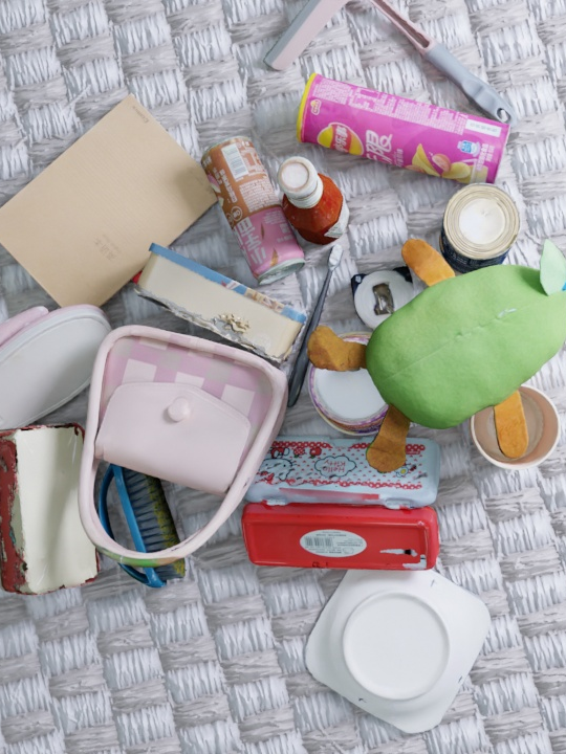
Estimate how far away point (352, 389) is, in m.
0.918
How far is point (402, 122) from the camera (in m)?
0.950
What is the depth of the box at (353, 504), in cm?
99.0
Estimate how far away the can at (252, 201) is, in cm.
99.9
